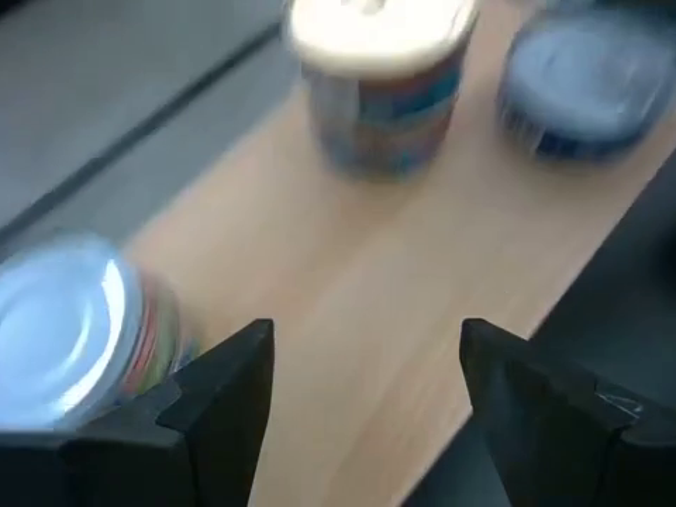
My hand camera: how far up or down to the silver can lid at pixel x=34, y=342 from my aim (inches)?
down by 1.2 inches
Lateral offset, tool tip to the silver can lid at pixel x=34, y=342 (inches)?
left by 4.6 inches
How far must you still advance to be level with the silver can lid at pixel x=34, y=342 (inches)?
1.9 inches
